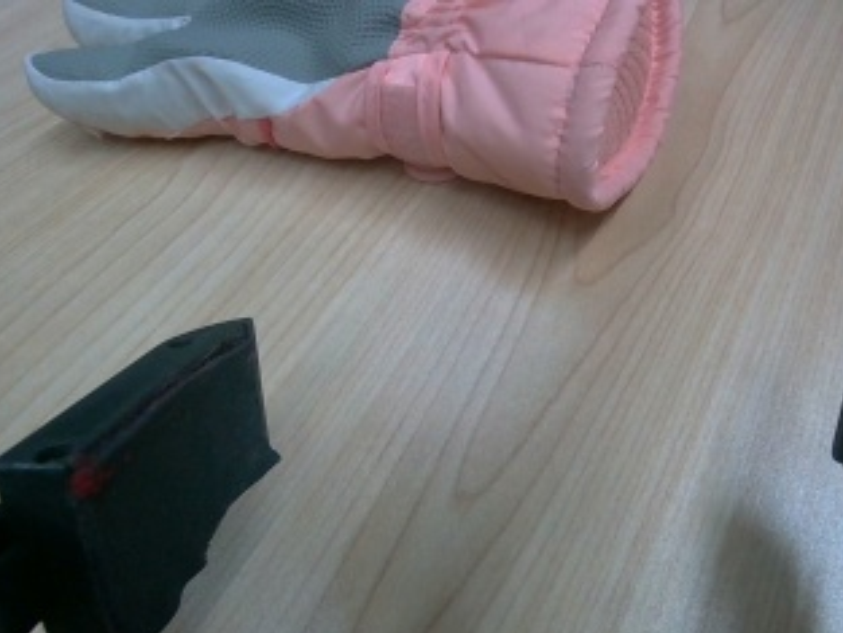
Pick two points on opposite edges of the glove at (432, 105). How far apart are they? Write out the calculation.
True span ≈ 18.7 cm
Edges: (44, 105), (669, 105)
Apparent span = 669 - 44 = 625 px
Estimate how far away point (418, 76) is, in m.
0.143
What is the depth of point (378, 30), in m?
0.151
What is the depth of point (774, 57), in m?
0.190
